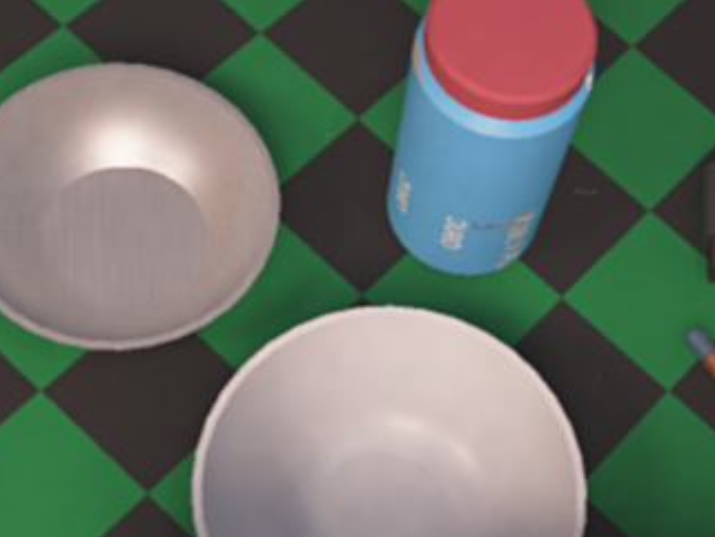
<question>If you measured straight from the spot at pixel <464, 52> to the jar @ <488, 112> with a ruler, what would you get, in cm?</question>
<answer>2.2 cm</answer>
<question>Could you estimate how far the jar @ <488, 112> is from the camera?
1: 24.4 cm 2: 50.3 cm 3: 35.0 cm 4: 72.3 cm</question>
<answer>2</answer>
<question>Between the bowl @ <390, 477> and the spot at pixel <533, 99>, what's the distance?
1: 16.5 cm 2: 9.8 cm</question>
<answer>1</answer>
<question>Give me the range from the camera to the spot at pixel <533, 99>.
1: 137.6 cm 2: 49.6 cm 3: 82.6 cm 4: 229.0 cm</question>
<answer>2</answer>
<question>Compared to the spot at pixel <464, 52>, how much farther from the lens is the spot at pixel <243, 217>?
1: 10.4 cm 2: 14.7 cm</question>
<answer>1</answer>
